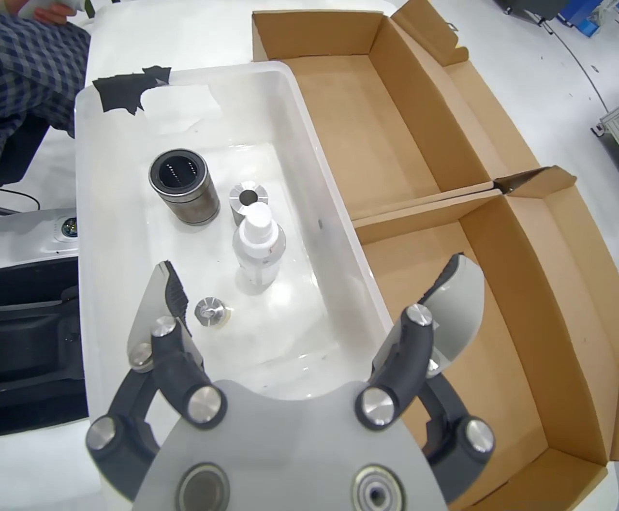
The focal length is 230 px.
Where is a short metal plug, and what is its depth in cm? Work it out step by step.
Pixel: (211, 309)
Opposite edges: (200, 323), (222, 302)
Size in pixels = √((222 - 200)² + (323 - 302)²) = 30 px
Actual size ≈ 2.4 cm
Depth = focal length · actual size / size in pixels = 230 · 2.4 / 30 = 18.4 cm
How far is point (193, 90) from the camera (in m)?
0.218
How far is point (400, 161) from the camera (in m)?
0.326
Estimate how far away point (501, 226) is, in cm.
26.0
